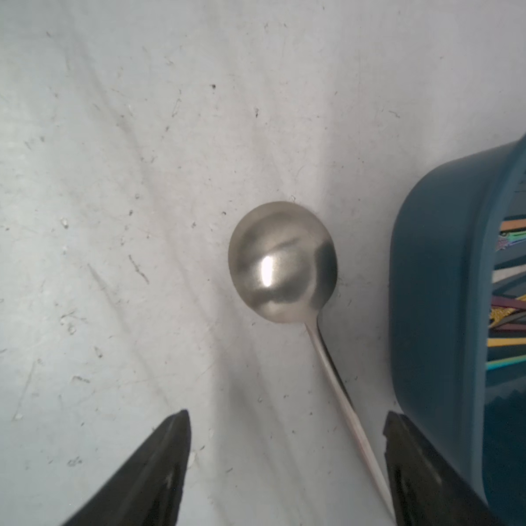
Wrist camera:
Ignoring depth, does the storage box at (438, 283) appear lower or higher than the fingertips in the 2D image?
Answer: higher
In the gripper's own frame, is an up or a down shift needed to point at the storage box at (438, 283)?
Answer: up
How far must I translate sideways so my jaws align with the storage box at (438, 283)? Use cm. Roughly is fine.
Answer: 6 right
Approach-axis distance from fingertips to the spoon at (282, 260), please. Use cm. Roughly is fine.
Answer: 6
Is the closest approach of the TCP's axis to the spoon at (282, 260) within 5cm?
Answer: yes
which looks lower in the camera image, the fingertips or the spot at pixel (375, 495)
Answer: the spot at pixel (375, 495)
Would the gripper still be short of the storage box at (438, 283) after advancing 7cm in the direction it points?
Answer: no
